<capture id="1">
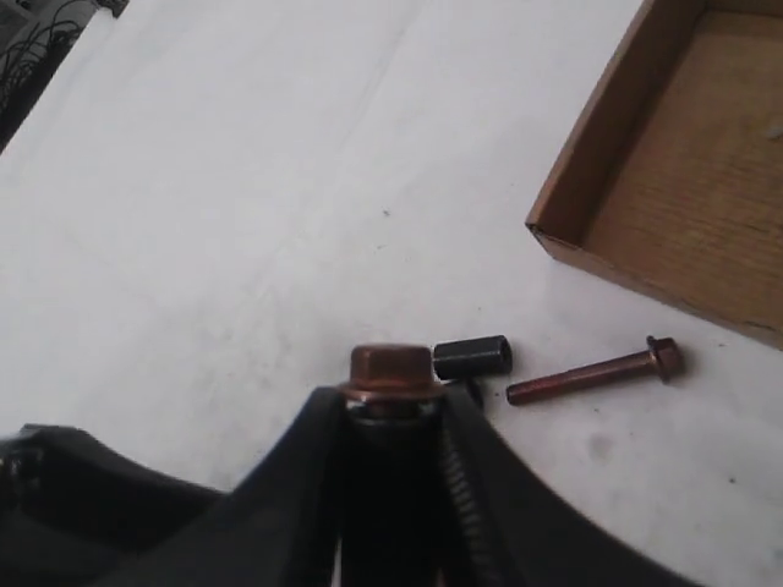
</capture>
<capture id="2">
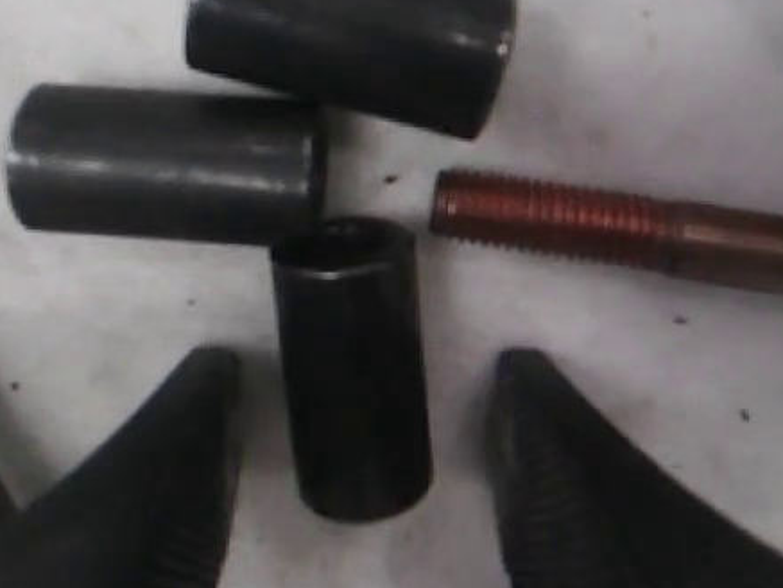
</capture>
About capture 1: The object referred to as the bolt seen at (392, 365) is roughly 0.015 meters long.
